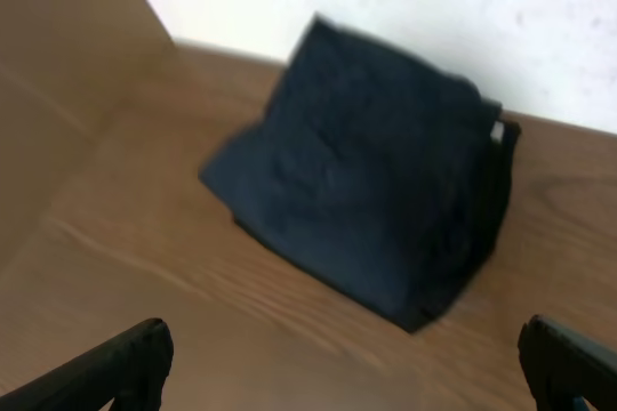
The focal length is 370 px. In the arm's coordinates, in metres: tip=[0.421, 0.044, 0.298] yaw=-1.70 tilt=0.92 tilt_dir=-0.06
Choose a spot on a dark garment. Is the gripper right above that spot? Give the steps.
Dark garment: pixel (360, 182)
Spot straight below the gripper: (372, 375)
Gap right in the picture ≈ -0.007 m
Gap up in the picture ≈ 0.183 m
Picture right, in the arm's axes = (cos(yaw), sin(yaw)) = (cos(-1.70), sin(-1.70)) = (-0.129, -0.992)
Picture up, in the arm's axes = (-sin(yaw), cos(yaw)) = (0.992, -0.129)
Move = gap right · picture right + gap up · picture up = -0.007 · (-0.129, -0.992) + 0.183 · (0.992, -0.129) = (0.182, -0.017) m
New position = tip + move = (0.421, 0.044) + (0.182, -0.017) = (0.603, 0.027) m
Length of the move = √(0.182² + (-0.017)²) = 0.183 m
Lined up (within 0.02 m)? 0.183 ≥ 0.02, so no
